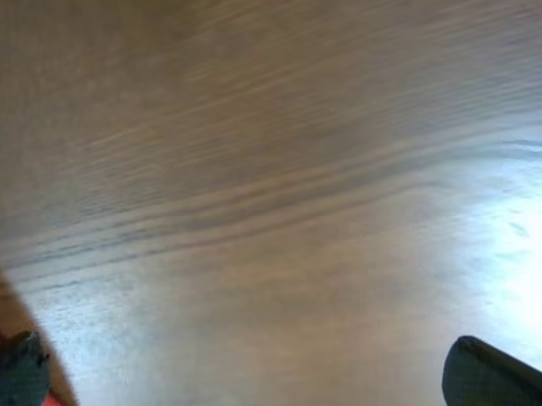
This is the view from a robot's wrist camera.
Estimate depth: the spot at pixel (464, 7).
[A] 24.9 cm [B] 11.3 cm [C] 16.8 cm [D] 7.6 cm
=> [C]
What's the straight distance from the spot at pixel (17, 398) over to the spot at pixel (148, 201)?
[A] 26.4 cm [B] 14.1 cm [C] 7.5 cm [D] 49.5 cm
=> [B]
distance camera the spot at pixel (503, 285)
[A] 35.3 cm [B] 14.1 cm [C] 22.3 cm
=> [C]
